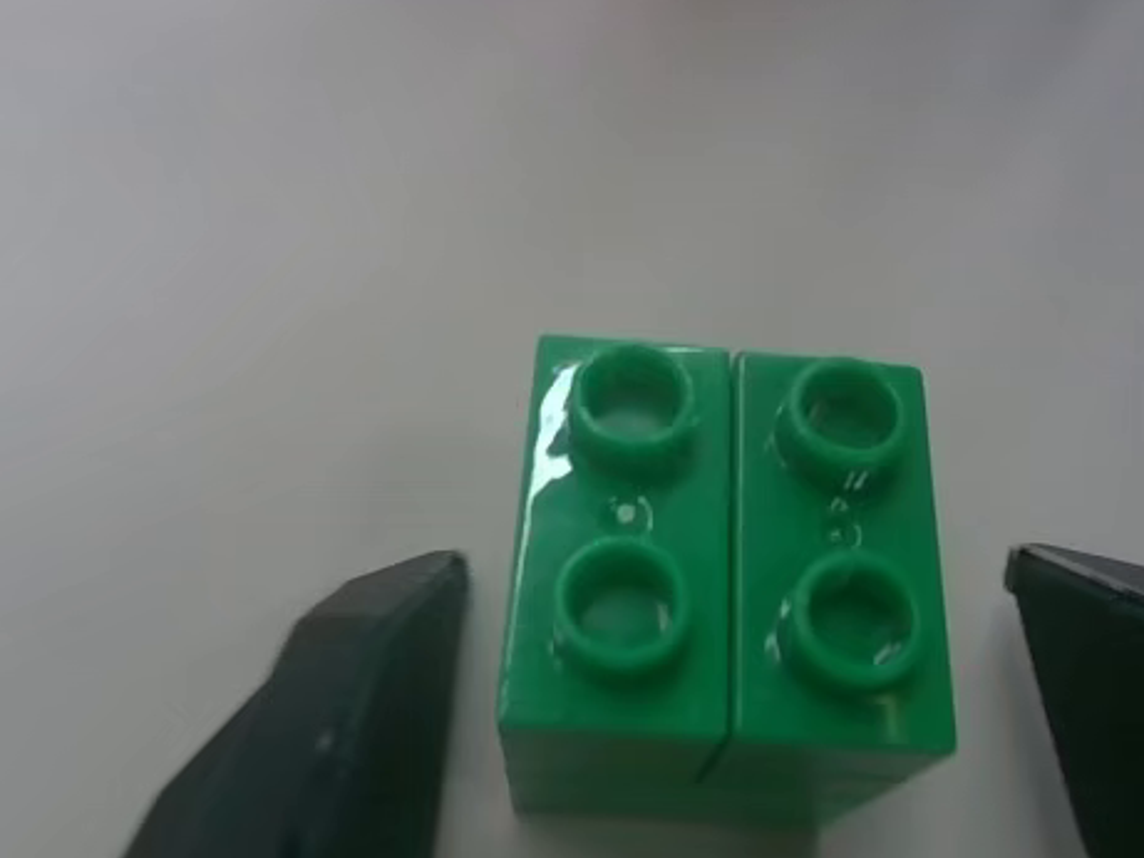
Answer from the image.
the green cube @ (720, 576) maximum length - 4.1 cm
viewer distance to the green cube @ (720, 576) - 7.8 cm
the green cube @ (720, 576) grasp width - 1.7 cm
